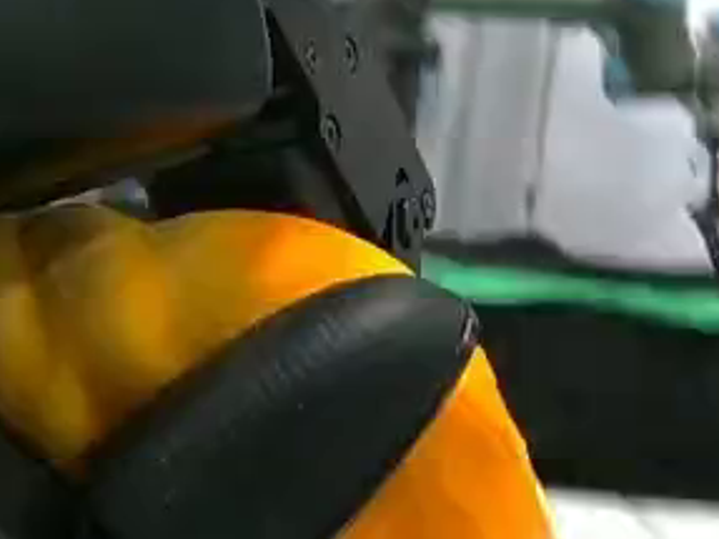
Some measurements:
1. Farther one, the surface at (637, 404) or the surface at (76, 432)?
The surface at (637, 404).
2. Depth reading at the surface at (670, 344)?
~31.0 inches.
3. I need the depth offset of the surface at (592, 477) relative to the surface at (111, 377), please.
~26.9 inches.
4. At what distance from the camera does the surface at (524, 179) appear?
~66.8 inches.
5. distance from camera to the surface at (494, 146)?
~66.9 inches.
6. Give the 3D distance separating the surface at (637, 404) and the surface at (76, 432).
~29.1 inches.
